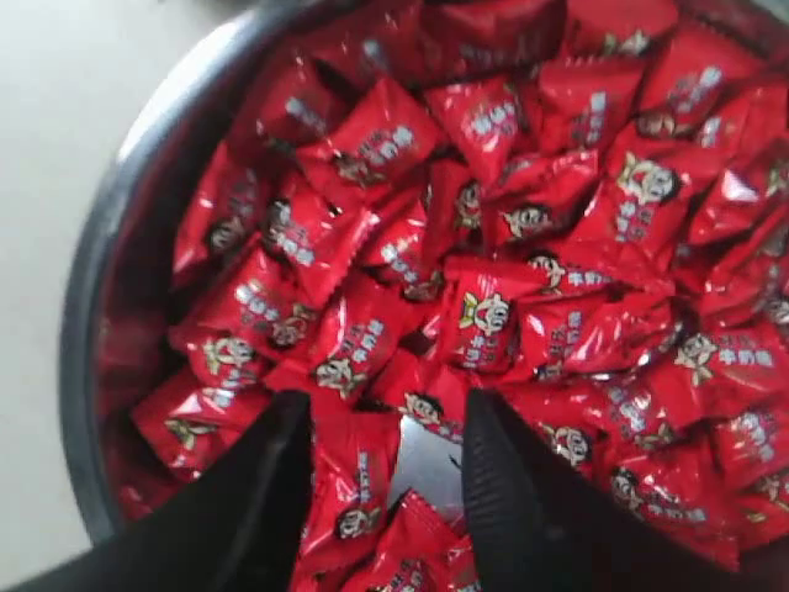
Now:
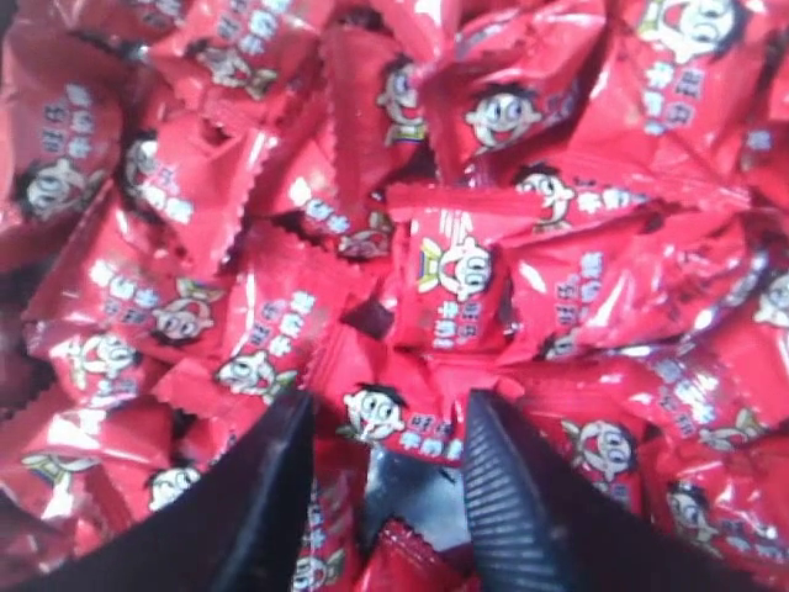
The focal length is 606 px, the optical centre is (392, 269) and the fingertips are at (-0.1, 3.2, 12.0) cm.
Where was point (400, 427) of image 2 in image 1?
[437, 423]
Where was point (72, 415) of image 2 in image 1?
[206, 392]
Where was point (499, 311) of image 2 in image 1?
[509, 345]
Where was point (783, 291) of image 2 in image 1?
[692, 347]
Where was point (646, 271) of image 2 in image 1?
[610, 326]
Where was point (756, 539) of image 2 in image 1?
[666, 505]
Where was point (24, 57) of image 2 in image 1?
[229, 151]
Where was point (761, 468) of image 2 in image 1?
[672, 461]
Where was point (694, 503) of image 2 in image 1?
[628, 482]
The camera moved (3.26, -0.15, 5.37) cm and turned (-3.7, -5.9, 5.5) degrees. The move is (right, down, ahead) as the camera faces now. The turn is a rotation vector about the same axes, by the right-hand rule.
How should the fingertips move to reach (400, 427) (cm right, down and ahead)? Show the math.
In image 1: (437, 423)
Lens distortion: small
Without the rotation = (437, 423) rotated by (3.7, 5.9, -5.5) degrees = (512, 376)
Shift in x = 512 - 400 = 112 px
Pixels from centre = 512 - 392 = 120 px
Depth = (focal length × move right - pixels from centre × move ahead) / shift = (606 × 3.26 - 120 × 5.37) / 112 = (1975.56 - 644.4) / 112 = 1331.16 / 112 = 11.9 cm
Right of the camera = (x - centre x) × depth / focal length = (400 - 392) × 11.9 / 606 = 0.2 cm
Down from the camera = (y - centre y) × depth / focal length = (427 - 269) × 11.9 / 606 = 3.1 cm
From the fingertips = (right, down, depth) - fingertips = (0.2, 3.1, 11.9) - (-0.1, 3.2, 12.0) = (0.3, -0.1, -0.1) cm
Between the fingers? yes
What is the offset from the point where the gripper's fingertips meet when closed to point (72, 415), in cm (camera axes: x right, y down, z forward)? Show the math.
In image 1: (206, 392)
Lens distortion: small
Without the rotation = (206, 392) rotated by (3.7, 5.9, -5.5) degrees = (284, 363)
Shift in x = 284 - 72 = 212 px
Pixels from centre = 284 - 392 = -108 px
Depth = (focal length × move right - pixels from centre × move ahead) / shift = (606 × 3.26 - (-108) × 5.37) / 212 = (1975.56 - (-579.96)) / 212 = 2555.52 / 212 = 12.1 cm
Right of the camera = (x - centre x) × depth / focal length = (72 - 392) × 12.1 / 606 = -6.4 cm
Down from the camera = (y - centre y) × depth / focal length = (415 - 269) × 12.1 / 606 = 2.9 cm
From the fingertips = (right, down, depth) - fingertips = (-6.4, 2.9, 12.1) - (-0.1, 3.2, 12.0) = (-6.3, -0.3, 0.1) cm
Between the fingers? no
